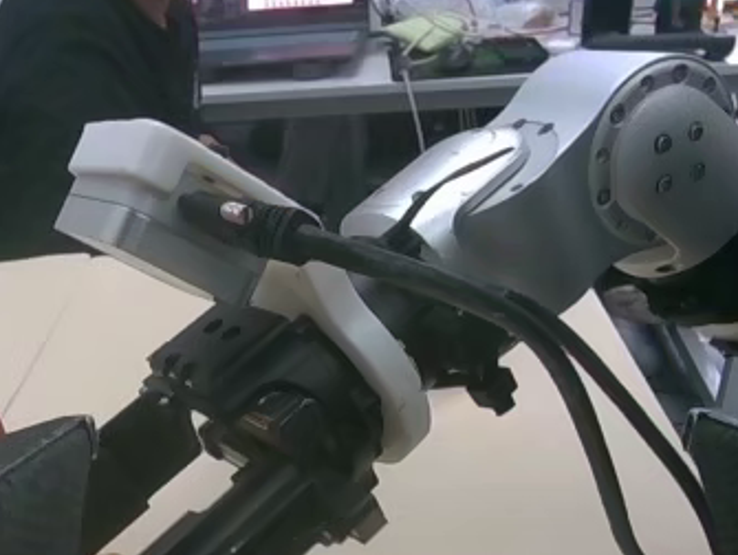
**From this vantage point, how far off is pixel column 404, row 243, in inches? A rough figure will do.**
9 in.

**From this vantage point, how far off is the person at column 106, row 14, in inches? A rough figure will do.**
37 in.

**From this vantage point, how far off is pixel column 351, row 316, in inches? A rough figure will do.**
8 in.

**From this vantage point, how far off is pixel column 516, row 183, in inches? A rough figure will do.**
10 in.

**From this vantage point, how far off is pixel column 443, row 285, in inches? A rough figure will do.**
7 in.

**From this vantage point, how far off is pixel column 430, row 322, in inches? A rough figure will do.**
9 in.

